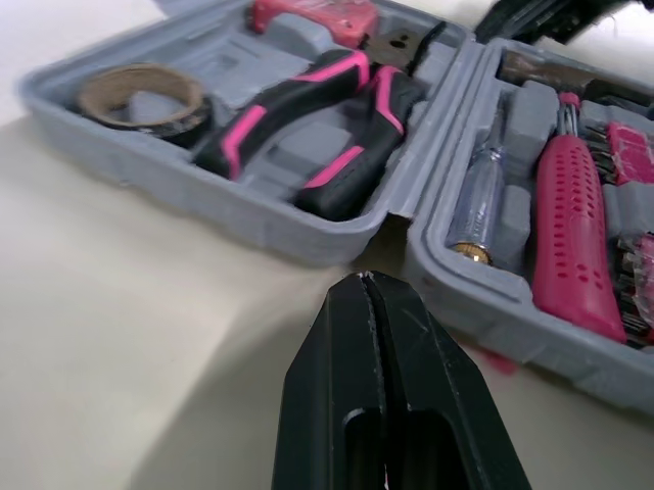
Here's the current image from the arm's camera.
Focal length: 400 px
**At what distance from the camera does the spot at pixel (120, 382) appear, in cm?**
8 centimetres

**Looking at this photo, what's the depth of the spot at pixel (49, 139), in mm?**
118 millimetres

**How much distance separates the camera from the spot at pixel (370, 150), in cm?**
13 centimetres

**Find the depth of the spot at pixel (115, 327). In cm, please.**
9 centimetres

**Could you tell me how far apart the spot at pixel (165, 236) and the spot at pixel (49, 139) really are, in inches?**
2 inches

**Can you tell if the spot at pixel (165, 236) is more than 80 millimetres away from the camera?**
Yes

